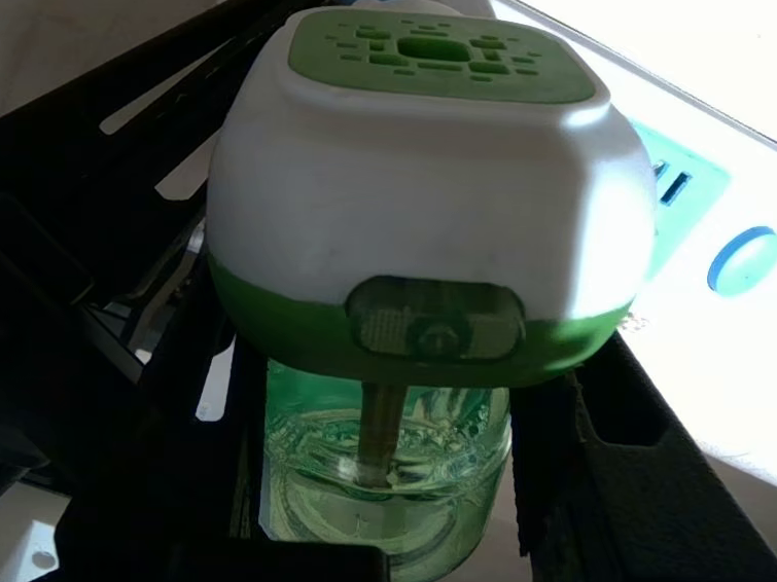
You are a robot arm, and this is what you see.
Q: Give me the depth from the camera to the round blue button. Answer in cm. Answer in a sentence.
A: Looking through the camera, the round blue button is about 16.9 cm away.
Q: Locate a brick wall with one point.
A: This photo doesn't show any brick wall.
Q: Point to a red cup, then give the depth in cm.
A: I can't find the red cup in this picture.
